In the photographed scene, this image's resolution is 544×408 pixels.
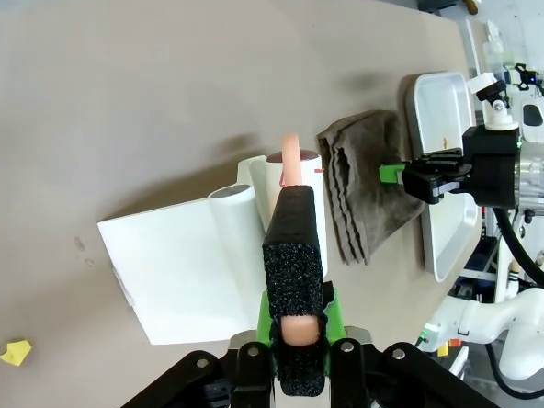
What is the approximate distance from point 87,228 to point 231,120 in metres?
0.140

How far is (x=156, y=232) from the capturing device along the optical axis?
0.646 feet

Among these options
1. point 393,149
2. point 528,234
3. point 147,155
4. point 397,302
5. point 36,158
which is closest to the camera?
point 36,158

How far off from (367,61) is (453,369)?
1106mm

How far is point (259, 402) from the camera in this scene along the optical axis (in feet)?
0.254

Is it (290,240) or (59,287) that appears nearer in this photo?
(290,240)

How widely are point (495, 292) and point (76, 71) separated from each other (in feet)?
7.316

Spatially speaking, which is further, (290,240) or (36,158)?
(36,158)

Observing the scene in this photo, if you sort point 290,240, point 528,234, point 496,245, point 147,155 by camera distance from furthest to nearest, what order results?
point 528,234 > point 496,245 > point 147,155 > point 290,240

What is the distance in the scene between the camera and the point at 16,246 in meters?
0.164

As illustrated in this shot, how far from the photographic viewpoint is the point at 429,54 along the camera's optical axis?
526 mm

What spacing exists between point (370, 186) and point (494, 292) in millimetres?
1923

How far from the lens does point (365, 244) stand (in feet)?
1.272

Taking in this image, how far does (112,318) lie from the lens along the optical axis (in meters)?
0.210

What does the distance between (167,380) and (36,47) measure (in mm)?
211

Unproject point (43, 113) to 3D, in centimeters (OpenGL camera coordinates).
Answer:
(-14.5, 5.9, -17.1)

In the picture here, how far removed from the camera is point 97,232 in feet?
0.662

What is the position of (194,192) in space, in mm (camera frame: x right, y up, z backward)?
(-59, 9, -249)

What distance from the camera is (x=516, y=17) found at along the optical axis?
2.293 metres

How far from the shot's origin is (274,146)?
298mm

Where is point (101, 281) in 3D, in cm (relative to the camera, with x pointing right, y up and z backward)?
(-11.8, -5.3, -20.4)

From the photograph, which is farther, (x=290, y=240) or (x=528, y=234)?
(x=528, y=234)

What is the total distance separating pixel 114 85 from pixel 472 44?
5.917ft
